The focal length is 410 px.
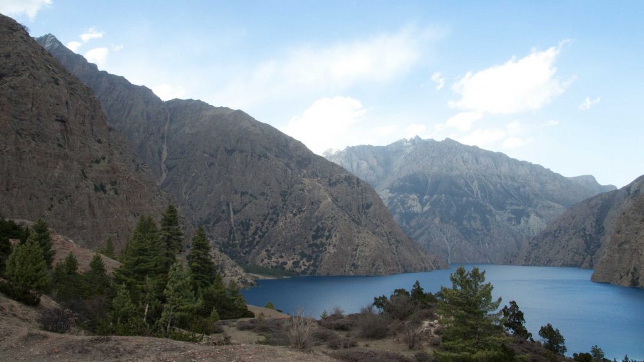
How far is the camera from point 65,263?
3950 centimetres

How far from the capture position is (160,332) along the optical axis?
24.3m

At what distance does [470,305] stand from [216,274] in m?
34.1

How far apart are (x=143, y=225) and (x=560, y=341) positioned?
4943cm

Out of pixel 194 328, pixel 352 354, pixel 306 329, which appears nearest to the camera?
pixel 306 329

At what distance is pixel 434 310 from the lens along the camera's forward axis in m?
37.4

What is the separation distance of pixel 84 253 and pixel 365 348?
125 feet

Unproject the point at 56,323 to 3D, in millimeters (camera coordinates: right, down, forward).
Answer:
(-12442, 6686, 19203)

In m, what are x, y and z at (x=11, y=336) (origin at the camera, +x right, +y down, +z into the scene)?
(-12.04, 6.02, 15.84)

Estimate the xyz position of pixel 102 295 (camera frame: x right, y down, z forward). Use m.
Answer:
(-17.39, 9.08, 32.38)

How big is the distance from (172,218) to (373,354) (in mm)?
26308

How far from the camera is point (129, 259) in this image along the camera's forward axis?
38312 millimetres

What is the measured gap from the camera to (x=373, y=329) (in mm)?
35656

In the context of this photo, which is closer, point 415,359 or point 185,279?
point 415,359

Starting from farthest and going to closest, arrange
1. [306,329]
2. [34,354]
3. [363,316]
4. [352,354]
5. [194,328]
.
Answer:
[363,316]
[194,328]
[352,354]
[306,329]
[34,354]

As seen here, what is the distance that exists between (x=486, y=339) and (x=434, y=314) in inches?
496

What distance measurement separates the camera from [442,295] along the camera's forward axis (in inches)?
1227

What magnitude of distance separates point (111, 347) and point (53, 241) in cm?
4036

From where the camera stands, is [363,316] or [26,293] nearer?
[26,293]

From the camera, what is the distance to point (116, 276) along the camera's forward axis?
3769cm

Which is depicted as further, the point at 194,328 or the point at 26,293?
the point at 194,328

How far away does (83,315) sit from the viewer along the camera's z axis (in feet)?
76.1

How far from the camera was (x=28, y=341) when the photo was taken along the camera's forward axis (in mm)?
15234
